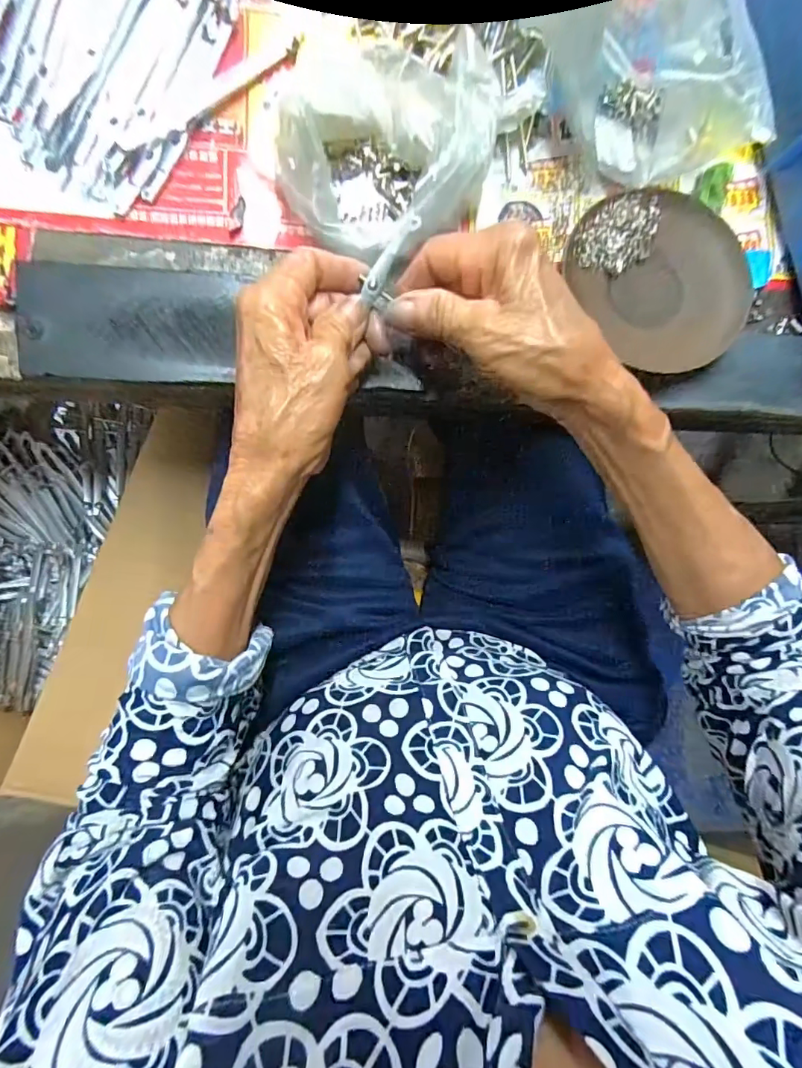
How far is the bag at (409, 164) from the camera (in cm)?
27.0
